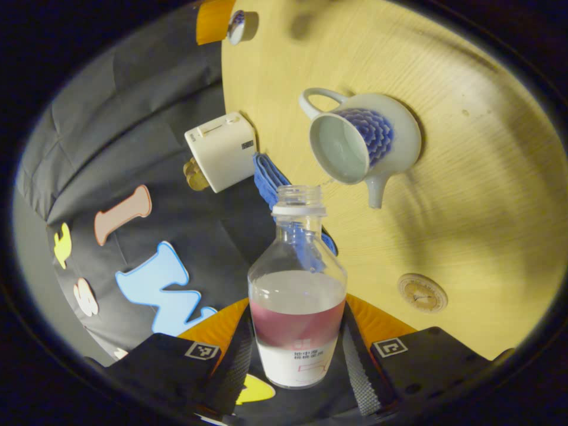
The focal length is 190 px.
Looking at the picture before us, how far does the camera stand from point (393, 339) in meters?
0.058

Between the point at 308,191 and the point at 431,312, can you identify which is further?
the point at 431,312

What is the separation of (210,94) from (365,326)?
924 mm

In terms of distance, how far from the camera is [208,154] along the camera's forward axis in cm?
40.6

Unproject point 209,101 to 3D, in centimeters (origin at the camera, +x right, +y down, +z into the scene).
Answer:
(-32.6, -54.6, 63.6)

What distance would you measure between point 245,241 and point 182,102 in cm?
72.6

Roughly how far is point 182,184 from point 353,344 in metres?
0.686

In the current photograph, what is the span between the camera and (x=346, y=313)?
4.04 inches

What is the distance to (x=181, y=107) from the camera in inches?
24.13

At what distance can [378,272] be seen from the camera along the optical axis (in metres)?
0.297

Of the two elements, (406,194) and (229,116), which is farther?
(229,116)

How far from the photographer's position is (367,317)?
91 millimetres

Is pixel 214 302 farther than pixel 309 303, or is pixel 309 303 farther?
pixel 214 302

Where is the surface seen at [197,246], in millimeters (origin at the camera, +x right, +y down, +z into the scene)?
(-267, 116, 534)

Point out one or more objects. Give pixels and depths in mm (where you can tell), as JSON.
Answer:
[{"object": "open teapot", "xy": [365, 142]}, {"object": "bench", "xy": [474, 177]}, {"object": "water bottle", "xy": [297, 296]}, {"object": "coaster", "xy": [422, 292], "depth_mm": 201}]

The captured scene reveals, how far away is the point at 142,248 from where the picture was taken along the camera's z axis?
1.661ft

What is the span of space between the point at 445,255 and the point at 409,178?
4.20 inches

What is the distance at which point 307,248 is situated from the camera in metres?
0.101
